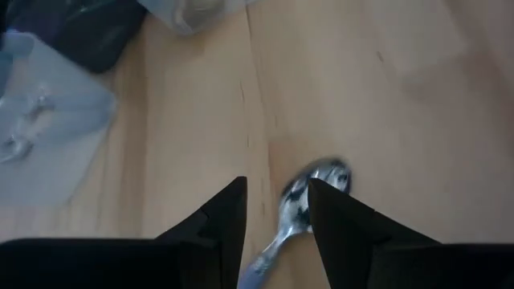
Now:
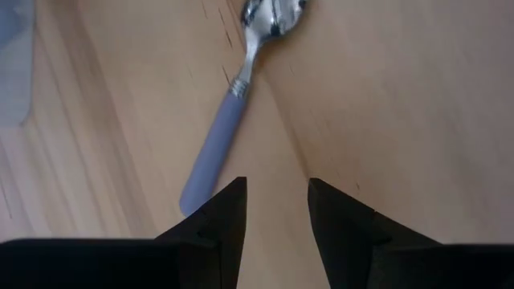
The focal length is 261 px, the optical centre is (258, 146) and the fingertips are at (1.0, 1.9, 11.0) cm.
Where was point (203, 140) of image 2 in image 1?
out of view
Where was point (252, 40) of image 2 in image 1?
[285, 229]
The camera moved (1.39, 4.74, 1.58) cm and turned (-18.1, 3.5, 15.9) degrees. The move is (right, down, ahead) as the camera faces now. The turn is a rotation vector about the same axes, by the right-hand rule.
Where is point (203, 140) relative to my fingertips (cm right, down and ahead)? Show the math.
In image 1: out of view, so can't triangulate
Estimated depth ~ 16.1 cm
Right of the camera = (x - centre x) * depth / focal length = (203 - 258) * 16.1 / 261 = -3.4 cm
Down from the camera = (y - centre y) * depth / focal length = (140 - 146) * 16.1 / 261 = -0.4 cm
Offset = (right, down, depth) - fingertips = (-3.4, -0.4, 16.1) - (1.0, 1.9, 11.0) = (-4.4, -2.3, 5.1) cm
Between the fingers? no
